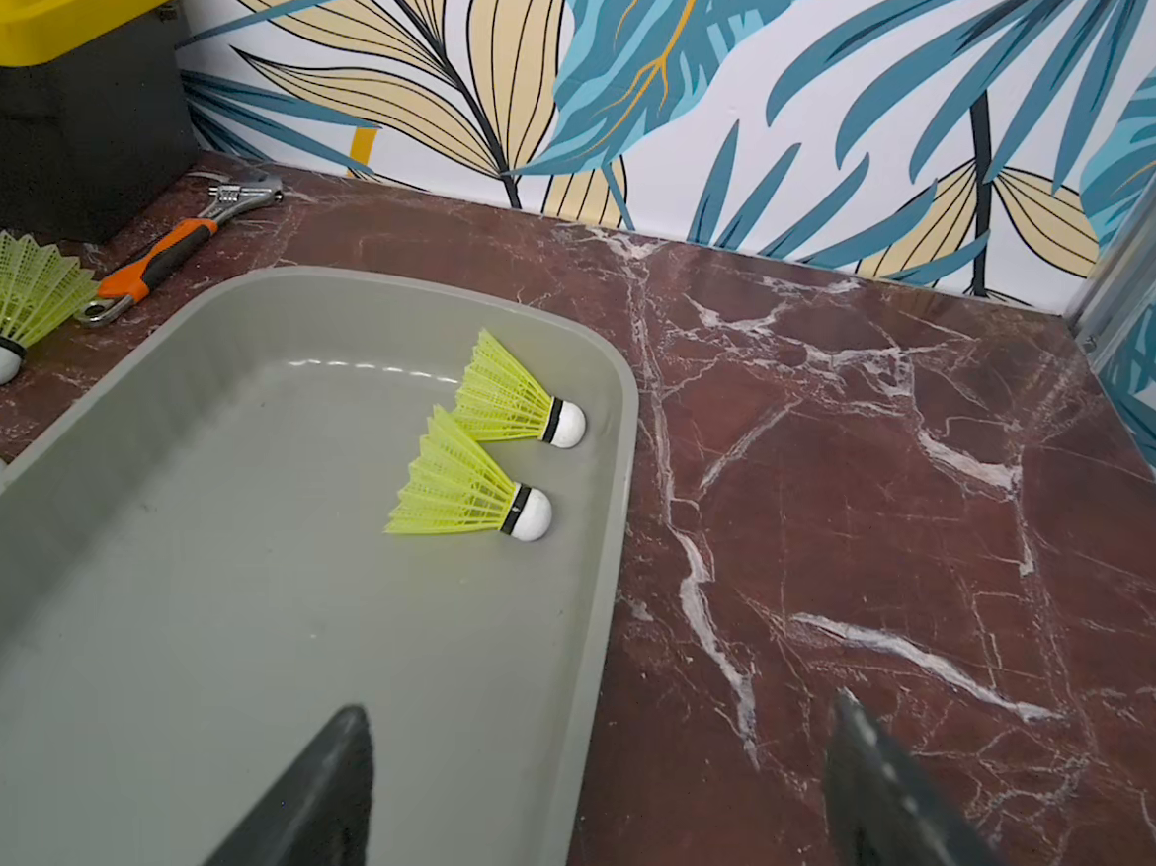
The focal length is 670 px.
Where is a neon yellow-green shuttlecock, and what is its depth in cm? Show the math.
Pixel: (457, 496)
Edge pixels: (409, 467), (549, 525)
Span in the image = √((549 − 409)² + (525 − 467)²) = 152 px
Actual span ≈ 8.4 cm
Distance from the camera = focal length × actual span ÷ span in the image = 670 × 8.4 ÷ 152 = 37.0 cm
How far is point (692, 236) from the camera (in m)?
0.63
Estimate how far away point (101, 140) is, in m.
0.47
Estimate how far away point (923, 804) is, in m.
0.07
